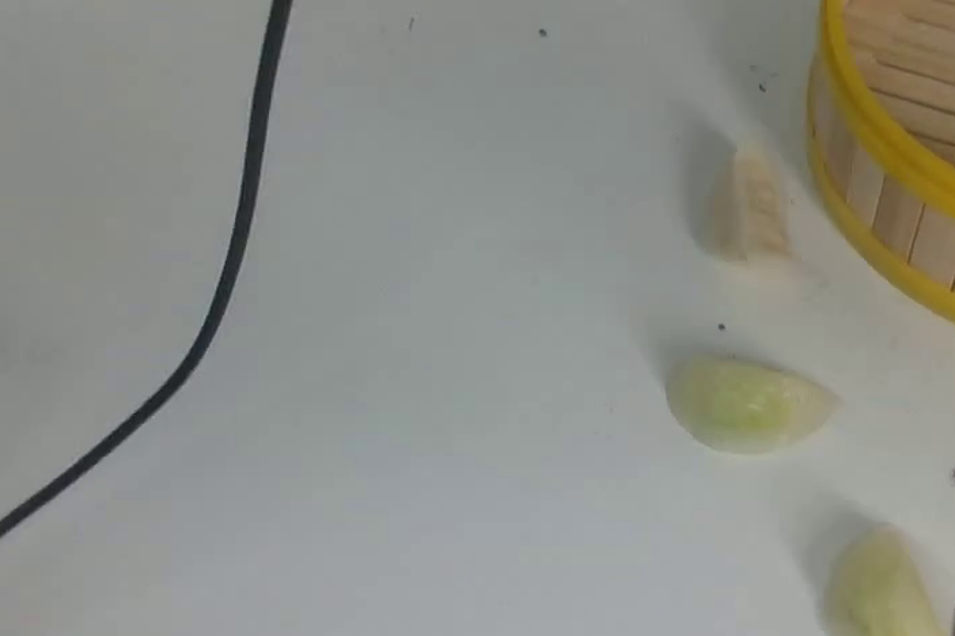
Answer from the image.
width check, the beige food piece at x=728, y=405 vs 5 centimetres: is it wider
no
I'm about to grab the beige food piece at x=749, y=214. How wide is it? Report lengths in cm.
2.7
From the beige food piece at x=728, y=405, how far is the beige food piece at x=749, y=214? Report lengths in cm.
8.5
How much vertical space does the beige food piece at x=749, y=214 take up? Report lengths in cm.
2.2
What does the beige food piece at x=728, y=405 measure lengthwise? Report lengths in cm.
5.5
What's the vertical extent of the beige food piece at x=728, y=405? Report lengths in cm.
2.4
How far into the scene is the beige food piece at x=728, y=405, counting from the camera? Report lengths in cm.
42.9
